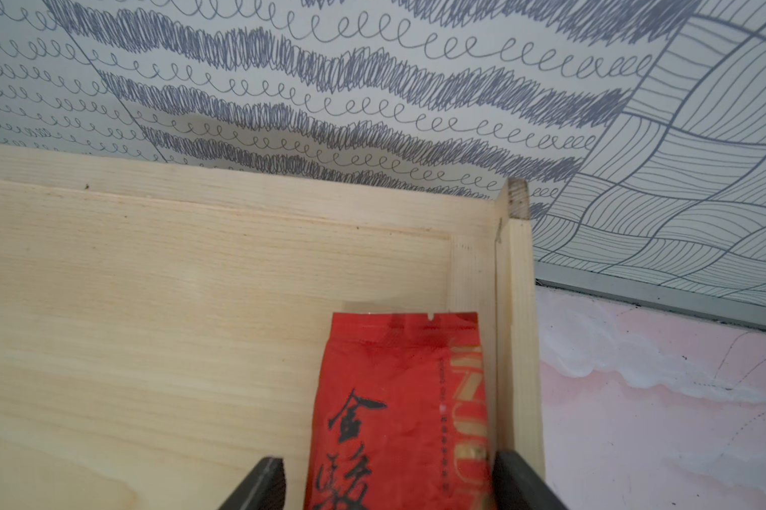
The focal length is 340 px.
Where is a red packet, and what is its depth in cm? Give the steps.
Location: (398, 503)
Opposite edges: (311, 450), (487, 450)
Apparent size = 487 - 311 = 176 px
Actual size ~ 4.9 cm
Depth = focal length * actual size / apparent size = 340 * 4.9 / 176 = 9.5 cm
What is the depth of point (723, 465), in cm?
30.7
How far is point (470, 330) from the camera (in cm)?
11.4
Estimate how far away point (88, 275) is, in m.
0.139
